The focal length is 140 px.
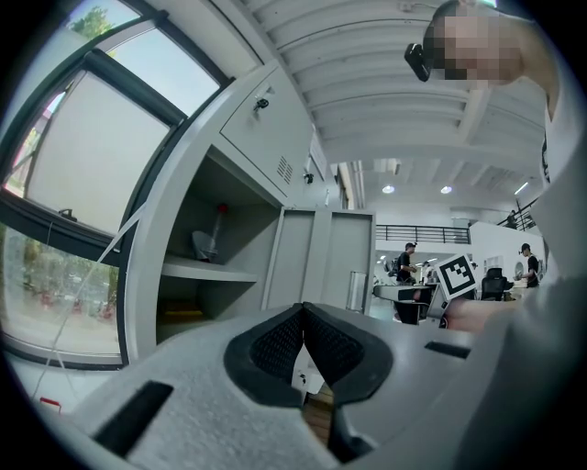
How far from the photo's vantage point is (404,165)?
3.576 metres

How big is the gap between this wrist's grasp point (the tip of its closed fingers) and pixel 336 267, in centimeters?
23.3

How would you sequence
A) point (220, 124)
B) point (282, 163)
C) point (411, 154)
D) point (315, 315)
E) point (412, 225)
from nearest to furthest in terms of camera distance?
point (315, 315)
point (220, 124)
point (282, 163)
point (411, 154)
point (412, 225)

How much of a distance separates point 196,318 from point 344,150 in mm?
2013

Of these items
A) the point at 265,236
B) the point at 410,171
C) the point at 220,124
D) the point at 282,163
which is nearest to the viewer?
the point at 220,124

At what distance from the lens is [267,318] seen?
0.082 meters

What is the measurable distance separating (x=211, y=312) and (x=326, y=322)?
1.770 feet

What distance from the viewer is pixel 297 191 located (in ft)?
1.497

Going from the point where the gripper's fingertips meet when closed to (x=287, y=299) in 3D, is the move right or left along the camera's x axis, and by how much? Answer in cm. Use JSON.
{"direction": "left", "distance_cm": 3.2}

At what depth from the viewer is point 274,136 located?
1.073 feet

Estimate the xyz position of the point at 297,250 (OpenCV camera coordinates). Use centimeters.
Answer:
(0.2, 4.0, 36.0)

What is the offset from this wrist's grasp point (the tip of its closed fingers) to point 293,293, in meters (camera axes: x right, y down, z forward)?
(-0.018, 0.093, 0.223)

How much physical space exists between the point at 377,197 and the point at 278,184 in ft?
20.915

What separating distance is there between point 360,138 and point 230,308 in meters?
2.073

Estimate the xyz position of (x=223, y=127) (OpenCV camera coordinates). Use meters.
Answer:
(-0.134, -0.197, 0.198)

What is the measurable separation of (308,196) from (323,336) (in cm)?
51.0

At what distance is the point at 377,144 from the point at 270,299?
1916 mm

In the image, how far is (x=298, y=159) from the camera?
45.2 centimetres

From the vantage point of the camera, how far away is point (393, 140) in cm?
125.3

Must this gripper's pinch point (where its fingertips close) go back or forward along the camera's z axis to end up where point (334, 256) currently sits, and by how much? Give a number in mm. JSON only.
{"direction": "forward", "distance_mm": 223}

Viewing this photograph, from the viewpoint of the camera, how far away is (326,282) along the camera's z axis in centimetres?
32.3

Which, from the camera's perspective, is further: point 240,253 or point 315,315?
point 240,253

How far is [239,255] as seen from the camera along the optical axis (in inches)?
17.33

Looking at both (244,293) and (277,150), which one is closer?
(277,150)

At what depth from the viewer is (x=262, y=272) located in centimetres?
38.4

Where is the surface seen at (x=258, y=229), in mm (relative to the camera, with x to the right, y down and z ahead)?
(-124, -16, 435)

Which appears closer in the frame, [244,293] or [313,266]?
[313,266]
